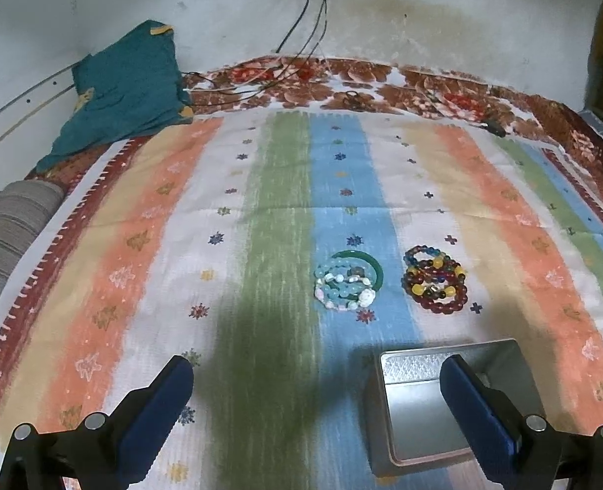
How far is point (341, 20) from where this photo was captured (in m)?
0.806

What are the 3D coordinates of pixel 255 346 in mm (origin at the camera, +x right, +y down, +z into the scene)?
(-47, 101, 291)

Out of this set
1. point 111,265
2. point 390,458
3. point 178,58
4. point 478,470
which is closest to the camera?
point 390,458

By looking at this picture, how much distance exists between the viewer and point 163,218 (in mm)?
441

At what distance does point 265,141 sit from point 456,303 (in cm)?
47.9

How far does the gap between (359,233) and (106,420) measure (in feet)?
1.258

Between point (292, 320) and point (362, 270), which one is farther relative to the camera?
point (362, 270)

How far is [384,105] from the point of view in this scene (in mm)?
770

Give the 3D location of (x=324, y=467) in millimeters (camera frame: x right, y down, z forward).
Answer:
(17, 185, 204)

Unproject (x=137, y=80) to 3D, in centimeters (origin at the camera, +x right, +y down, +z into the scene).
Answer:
(-51.0, -52.1, 74.1)

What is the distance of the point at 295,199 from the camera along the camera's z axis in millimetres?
469

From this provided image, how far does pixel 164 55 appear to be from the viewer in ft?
2.671

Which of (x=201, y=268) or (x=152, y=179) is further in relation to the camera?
(x=152, y=179)

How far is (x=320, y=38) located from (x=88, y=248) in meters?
0.927

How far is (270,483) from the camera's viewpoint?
0.193 meters

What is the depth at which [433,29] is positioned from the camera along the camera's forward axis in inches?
31.09

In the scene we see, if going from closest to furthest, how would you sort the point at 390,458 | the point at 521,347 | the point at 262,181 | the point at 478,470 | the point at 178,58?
the point at 390,458, the point at 478,470, the point at 521,347, the point at 262,181, the point at 178,58

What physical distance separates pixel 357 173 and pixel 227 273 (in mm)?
295

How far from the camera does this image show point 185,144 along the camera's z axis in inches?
24.28

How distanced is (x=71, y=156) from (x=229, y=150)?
46.9 cm

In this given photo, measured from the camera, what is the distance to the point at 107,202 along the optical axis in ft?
1.603

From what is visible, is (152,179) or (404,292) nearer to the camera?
(404,292)

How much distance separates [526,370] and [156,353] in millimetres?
362
